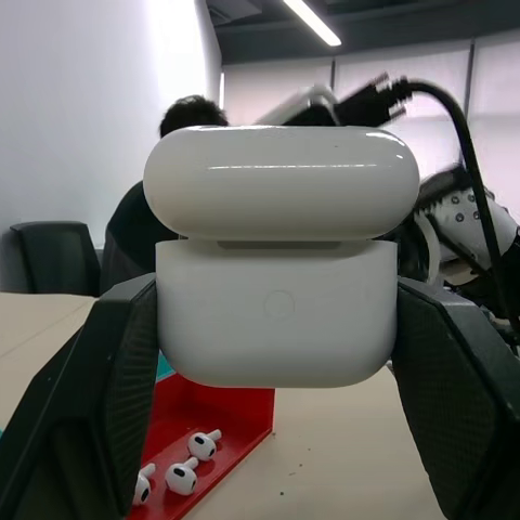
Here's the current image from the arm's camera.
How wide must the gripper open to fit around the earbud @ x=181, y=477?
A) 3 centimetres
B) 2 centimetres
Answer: B) 2 centimetres
